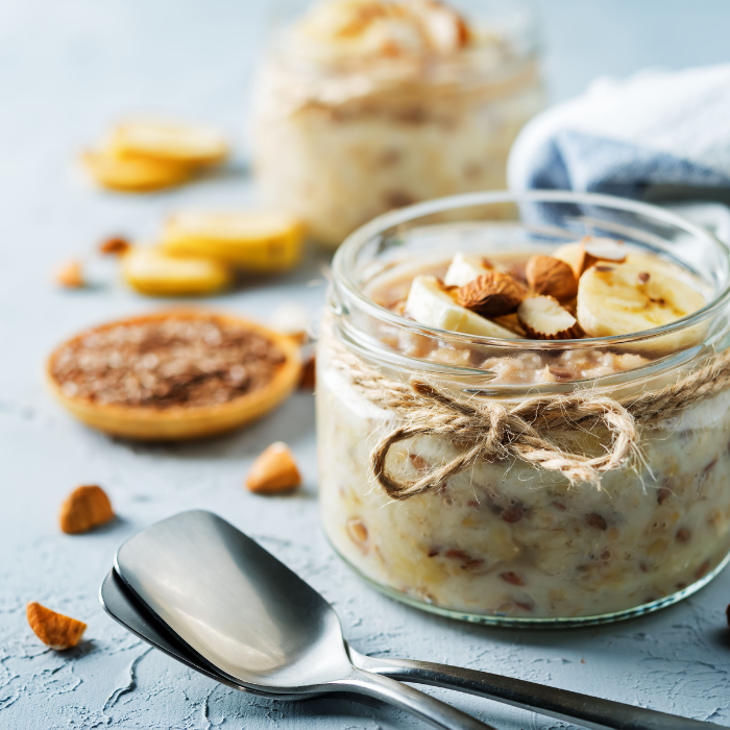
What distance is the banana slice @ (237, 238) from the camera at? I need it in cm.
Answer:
46.5
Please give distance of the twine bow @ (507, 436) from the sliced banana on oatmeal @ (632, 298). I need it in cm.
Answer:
4.6
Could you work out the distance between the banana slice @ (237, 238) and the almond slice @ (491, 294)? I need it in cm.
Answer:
18.7
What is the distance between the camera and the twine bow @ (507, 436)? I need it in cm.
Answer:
27.9
